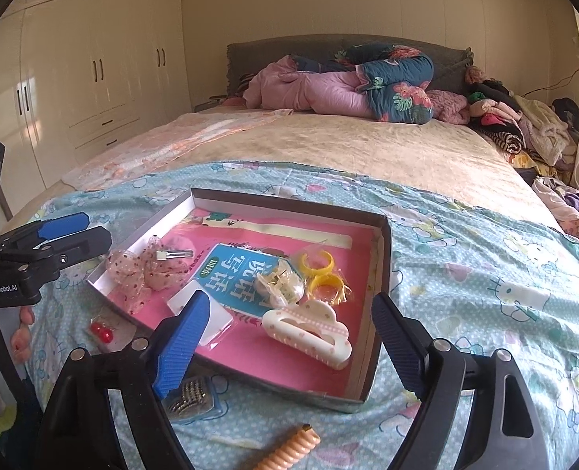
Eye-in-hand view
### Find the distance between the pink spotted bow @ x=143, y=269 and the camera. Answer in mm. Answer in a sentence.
The pink spotted bow @ x=143, y=269 sits 237 millimeters from the camera.

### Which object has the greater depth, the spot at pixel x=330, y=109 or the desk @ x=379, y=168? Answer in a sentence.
I can't find the desk in this picture.

